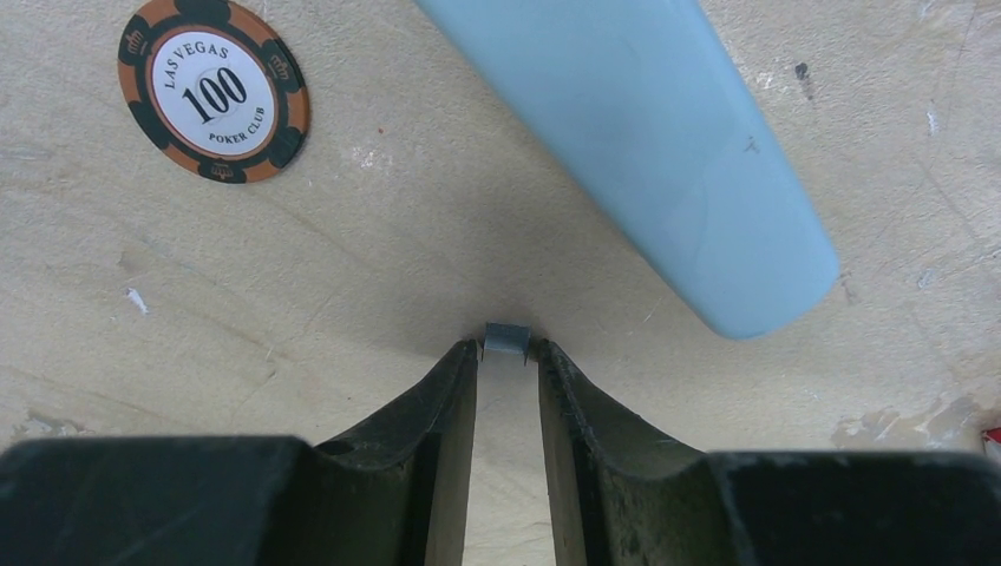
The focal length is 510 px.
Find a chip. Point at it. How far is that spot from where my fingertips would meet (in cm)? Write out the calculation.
Where the fingertips would meet: at (503, 380), depth ≈ 14.8 cm
Chip: at (214, 87), depth ≈ 11.1 cm
Ahead = object depth − fingertip depth = 11.1 − 14.8 = -3.7 cm
Right of the fingertips ≈ -6.3 cm
Down from the fingertips ≈ -7.1 cm
Distance = √(ahead² + right² + down²) = √((-3.7)² + (-6.3)² + (-7.1)²) = 10.2 cm
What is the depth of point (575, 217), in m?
0.129
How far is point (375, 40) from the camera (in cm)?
10.8
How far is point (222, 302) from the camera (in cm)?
14.3
